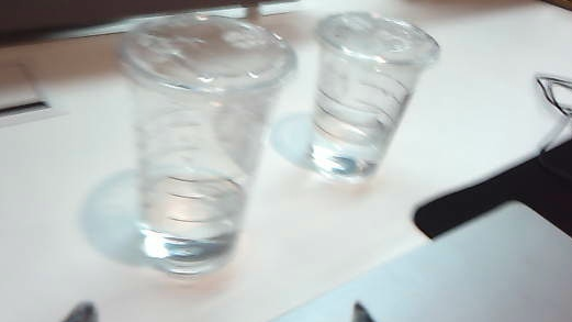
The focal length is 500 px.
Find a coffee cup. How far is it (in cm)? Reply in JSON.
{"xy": [202, 144], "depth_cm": 25.9}
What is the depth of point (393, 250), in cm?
36.4
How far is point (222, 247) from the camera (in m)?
0.325
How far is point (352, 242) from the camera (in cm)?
36.5
